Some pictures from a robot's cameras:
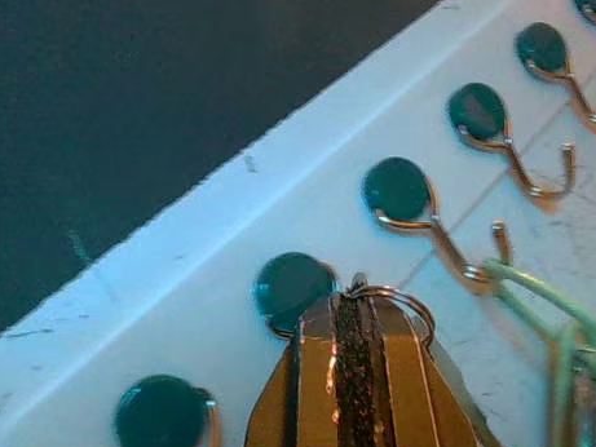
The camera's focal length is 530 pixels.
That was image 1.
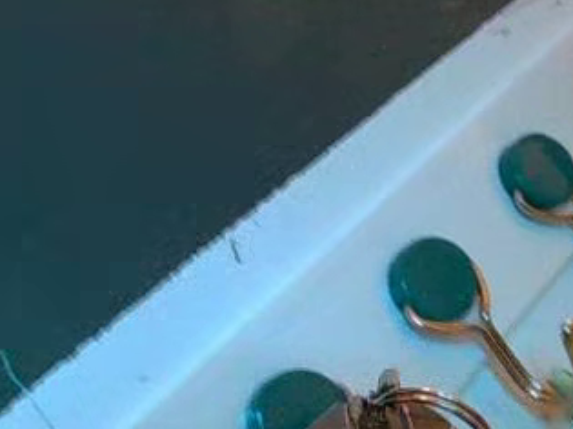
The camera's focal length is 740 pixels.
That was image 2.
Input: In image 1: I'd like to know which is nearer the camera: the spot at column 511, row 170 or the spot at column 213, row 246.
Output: spot at column 213, row 246
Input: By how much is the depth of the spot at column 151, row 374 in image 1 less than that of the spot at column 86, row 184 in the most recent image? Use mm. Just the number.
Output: 25
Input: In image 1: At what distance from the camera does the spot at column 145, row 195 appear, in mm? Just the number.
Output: 128
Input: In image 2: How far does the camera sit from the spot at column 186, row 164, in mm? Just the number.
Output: 151
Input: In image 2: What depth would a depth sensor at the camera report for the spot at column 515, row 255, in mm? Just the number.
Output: 166
